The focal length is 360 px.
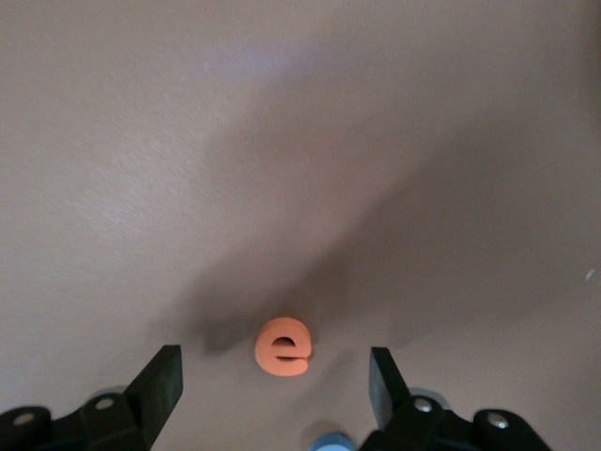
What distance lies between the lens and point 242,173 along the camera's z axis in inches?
6.07

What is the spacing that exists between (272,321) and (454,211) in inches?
3.75

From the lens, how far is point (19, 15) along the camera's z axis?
14.0 cm

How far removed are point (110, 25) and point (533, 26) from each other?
169 mm

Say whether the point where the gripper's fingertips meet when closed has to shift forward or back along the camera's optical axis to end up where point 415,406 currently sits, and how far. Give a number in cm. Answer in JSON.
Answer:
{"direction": "back", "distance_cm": 5.7}

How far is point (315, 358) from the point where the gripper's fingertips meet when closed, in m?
0.020

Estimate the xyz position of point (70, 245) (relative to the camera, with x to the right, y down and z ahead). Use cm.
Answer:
(-10.2, 0.8, 15.9)

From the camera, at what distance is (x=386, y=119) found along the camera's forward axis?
151 mm

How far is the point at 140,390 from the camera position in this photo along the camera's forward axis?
117 millimetres

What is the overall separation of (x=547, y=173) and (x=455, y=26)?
0.074m

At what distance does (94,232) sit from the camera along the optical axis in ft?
0.518

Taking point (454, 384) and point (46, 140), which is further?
point (454, 384)

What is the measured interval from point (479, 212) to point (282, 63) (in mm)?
106

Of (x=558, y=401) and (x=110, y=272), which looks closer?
(x=110, y=272)

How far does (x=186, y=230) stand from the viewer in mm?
159

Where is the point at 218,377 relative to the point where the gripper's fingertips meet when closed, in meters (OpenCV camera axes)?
(-0.030, 0.013, 0.010)

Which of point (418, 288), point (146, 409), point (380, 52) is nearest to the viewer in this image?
point (146, 409)

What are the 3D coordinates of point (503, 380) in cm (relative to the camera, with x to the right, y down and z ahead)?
(10.0, 7.6, 17.9)

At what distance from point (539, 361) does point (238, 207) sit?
6.45 inches

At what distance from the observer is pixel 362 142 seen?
0.153 metres

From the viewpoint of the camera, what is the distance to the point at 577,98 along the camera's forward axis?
152 mm

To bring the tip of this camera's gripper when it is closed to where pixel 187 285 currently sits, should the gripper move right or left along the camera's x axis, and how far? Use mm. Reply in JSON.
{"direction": "left", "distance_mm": 41}

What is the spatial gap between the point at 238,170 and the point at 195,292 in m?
0.059

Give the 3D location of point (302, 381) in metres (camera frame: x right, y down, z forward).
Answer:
(0.000, 0.075, 0.176)

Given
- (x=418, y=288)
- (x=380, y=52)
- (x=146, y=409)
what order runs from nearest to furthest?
1. (x=146, y=409)
2. (x=380, y=52)
3. (x=418, y=288)

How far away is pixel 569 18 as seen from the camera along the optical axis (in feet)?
0.476
